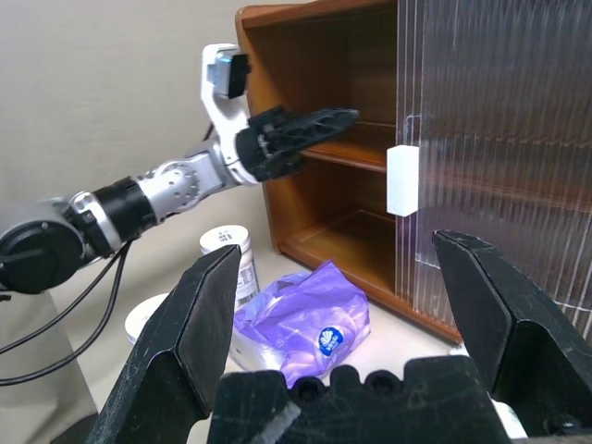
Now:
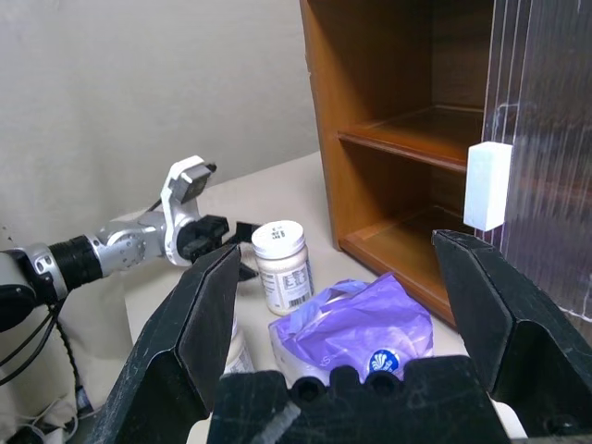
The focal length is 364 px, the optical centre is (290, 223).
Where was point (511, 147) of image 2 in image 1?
[418, 148]
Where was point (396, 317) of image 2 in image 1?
[338, 298]
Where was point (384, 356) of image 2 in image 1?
[330, 332]
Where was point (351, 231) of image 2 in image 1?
[289, 235]
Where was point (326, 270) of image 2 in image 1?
[268, 271]
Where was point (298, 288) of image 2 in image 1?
[246, 286]
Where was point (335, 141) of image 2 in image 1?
hidden
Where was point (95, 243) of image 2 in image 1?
moved
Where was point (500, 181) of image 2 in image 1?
[412, 176]
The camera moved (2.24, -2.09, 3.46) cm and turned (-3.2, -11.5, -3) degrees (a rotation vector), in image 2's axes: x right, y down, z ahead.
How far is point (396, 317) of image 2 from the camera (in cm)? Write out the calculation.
Match in image 1: (338, 298)
Lens distortion: small
Without the rotation = (338, 298) rotated by (3.2, 11.5, 3) degrees = (411, 284)
Parallax in y = 284 - 317 = -33 px
Pixels from centre = 284 - 223 = 61 px
Depth = (focal length * move down - pixels from centre * move ahead) / parallax = (364 * (-2.09) - 61 * 3.46) / (-33) = (-760.76 - 211.06) / (-33) = -971.82 / (-33) = 29.4 cm
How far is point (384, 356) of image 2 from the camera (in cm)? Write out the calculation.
Match in image 1: (330, 332)
Lens distortion: small
Without the rotation = (330, 332) rotated by (3.2, 11.5, 3) degrees = (400, 318)
Parallax in y = 318 - 356 = -38 px
Pixels from centre = 318 - 223 = 95 px
Depth = (focal length * move down - pixels from centre * move ahead) / parallax = (364 * (-2.09) - 95 * 3.46) / (-38) = (-760.76 - 328.7) / (-38) = -1089.46 / (-38) = 28.7 cm
